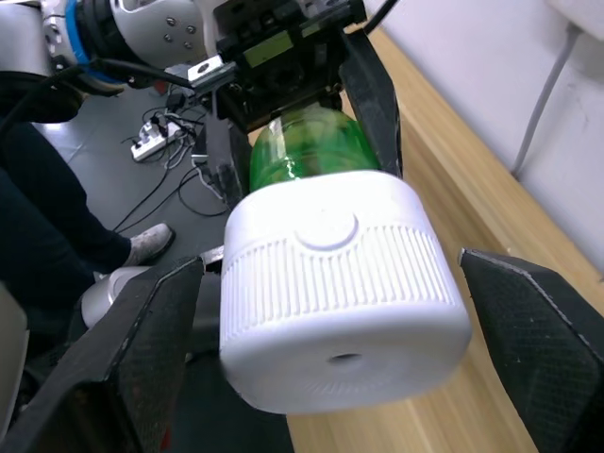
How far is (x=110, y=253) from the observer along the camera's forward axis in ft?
3.207

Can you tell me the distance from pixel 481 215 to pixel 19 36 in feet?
1.337

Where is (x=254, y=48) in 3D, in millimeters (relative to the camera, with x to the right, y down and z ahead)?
(-19, -70, 144)

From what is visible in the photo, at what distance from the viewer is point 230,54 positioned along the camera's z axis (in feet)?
0.475

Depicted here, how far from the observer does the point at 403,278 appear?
79mm

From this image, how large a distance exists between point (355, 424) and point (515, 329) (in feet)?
0.873

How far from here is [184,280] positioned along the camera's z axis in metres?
0.085

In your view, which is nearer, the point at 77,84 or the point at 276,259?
the point at 276,259

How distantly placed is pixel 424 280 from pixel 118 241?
3.480ft

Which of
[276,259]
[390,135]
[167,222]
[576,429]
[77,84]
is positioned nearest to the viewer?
[576,429]

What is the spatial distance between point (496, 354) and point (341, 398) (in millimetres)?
42

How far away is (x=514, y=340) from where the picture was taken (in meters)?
0.076

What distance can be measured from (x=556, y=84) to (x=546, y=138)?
5.4cm

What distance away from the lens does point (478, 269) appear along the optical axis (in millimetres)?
91

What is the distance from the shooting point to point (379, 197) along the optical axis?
9.4cm

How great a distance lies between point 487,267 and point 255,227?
0.186ft

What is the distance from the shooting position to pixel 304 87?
166 mm

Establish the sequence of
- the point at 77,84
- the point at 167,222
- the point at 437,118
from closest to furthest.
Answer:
1. the point at 77,84
2. the point at 437,118
3. the point at 167,222

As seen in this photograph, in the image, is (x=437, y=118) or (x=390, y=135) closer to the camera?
(x=390, y=135)

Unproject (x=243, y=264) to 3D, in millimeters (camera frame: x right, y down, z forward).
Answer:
(-14, 9, 90)

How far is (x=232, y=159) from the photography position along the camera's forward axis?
145 mm

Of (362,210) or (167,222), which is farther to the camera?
(167,222)

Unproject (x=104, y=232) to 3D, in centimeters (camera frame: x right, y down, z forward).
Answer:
(-51.9, 1.5, 96.0)
